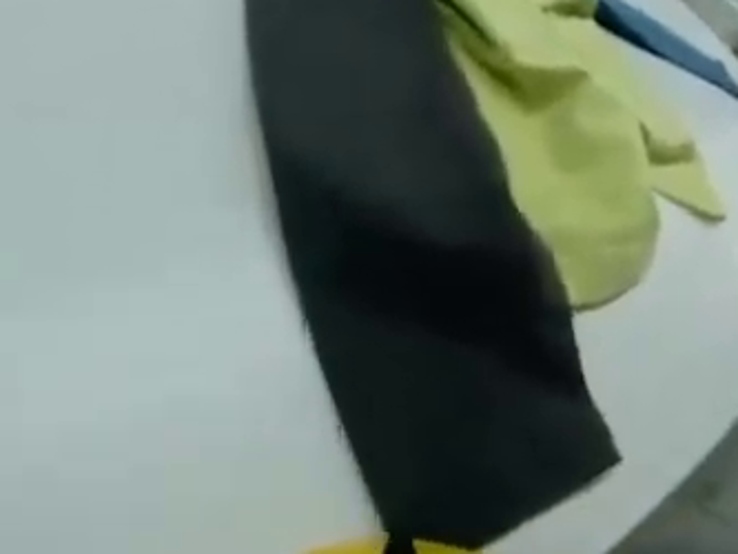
the blue sleeve near 665,34 distance from viewpoint (millimetres) ... 419
range the point at 513,105 to the grey sleeve near 400,244 (millimetres) ... 122
the point at 54,200–the blue sleeve near 665,34 distance (millimetres) ... 595
farthest of the point at 548,63 and the grey sleeve near 400,244 ... point at 548,63
camera range to the point at 54,200 (millimetres) ... 136
